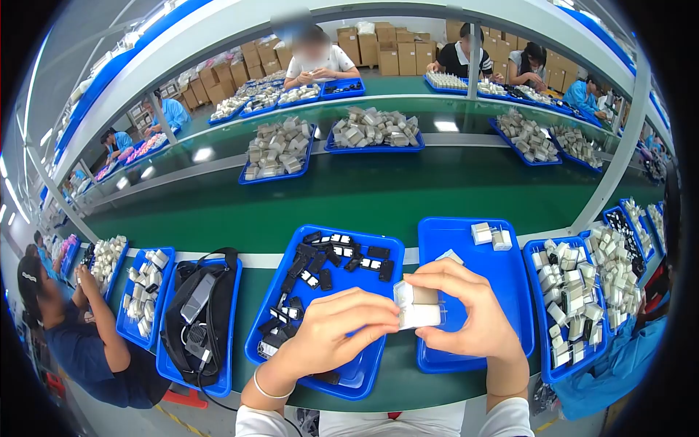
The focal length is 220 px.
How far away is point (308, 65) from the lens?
1279 mm

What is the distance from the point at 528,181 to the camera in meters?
0.56

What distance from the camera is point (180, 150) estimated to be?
131.9 cm

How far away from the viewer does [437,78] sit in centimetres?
104.6

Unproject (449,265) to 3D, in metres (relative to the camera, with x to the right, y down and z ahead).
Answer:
(0.108, 0.050, 0.196)

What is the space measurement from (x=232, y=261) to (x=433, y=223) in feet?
1.54

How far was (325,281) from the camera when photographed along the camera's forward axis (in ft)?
1.46

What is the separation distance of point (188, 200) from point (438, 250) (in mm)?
1001

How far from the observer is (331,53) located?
1.27 m

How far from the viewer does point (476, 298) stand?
0.512ft

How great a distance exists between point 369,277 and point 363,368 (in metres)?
0.18

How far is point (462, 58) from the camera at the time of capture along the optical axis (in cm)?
110.1

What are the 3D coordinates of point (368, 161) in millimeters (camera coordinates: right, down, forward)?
(101, -184, 767)

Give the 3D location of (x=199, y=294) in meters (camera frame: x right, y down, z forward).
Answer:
(-0.314, 0.178, 0.405)

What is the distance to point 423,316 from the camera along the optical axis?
18.8 centimetres
